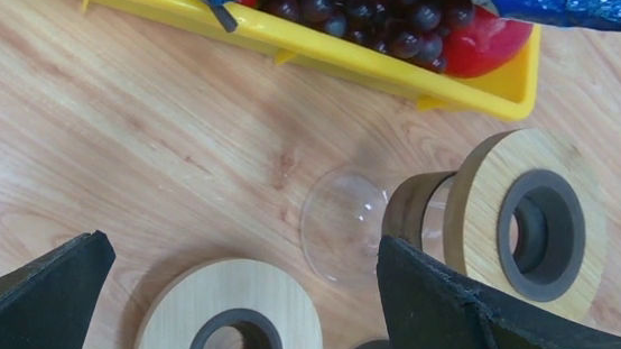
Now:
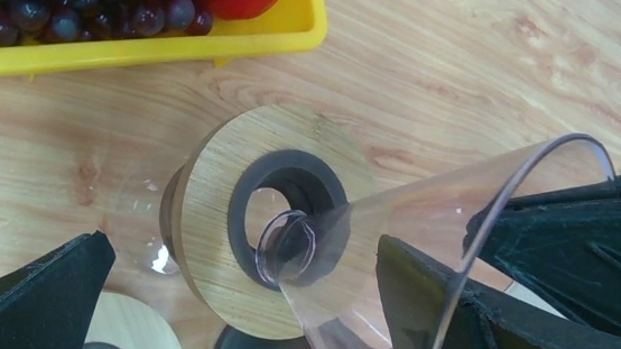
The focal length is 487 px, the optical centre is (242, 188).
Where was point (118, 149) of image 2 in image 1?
[316, 151]
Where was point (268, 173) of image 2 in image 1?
[532, 187]
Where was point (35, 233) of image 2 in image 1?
[230, 197]
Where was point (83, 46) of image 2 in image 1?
[353, 46]
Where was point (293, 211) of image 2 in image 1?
[525, 237]
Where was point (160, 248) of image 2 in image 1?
[321, 253]
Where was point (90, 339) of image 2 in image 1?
[254, 307]
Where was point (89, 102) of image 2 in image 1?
[307, 102]
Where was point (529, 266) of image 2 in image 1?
out of view
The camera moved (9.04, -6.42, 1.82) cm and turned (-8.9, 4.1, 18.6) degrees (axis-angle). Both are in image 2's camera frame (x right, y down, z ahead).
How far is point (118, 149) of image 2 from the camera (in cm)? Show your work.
In image 1: (316, 151)
Lens distortion: small
Without the rotation = (316, 151) rotated by (8.9, -4.1, -18.6) degrees = (254, 59)
Parallax in x = 254 - 118 = 136 px
Pixels from centre = 254 - 242 = 12 px
Depth = (focal length * move right - pixels from centre * move ahead) / parallax = (487 * 9.04 - 12 * 1.82) / 136 = (4402.48 - 21.84) / 136 = 4380.64 / 136 = 32.2 cm
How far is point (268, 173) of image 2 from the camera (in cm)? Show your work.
In image 1: (532, 187)
Lens distortion: small
Without the rotation = (532, 187) rotated by (8.9, -4.1, -18.6) degrees = (467, 27)
Parallax in x = 467 - 268 = 199 px
Pixels from centre = 467 - 242 = 225 px
Depth = (focal length * move right - pixels from centre * move ahead) / parallax = (487 * 9.04 - 225 * 1.82) / 199 = (4402.48 - 409.5) / 199 = 3992.98 / 199 = 20.1 cm
